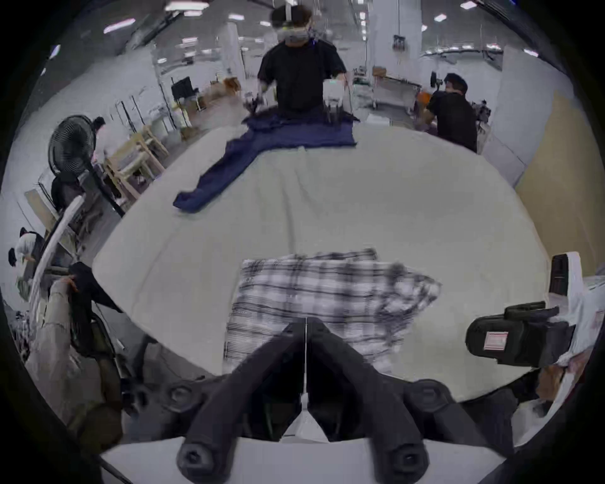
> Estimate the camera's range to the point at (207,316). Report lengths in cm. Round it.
29 cm.
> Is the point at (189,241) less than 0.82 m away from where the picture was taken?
Yes.
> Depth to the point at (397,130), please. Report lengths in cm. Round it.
76 cm.
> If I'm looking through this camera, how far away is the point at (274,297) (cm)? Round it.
24 cm.
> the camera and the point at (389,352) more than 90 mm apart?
Yes.
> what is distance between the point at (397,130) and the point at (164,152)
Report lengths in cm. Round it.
339 cm.
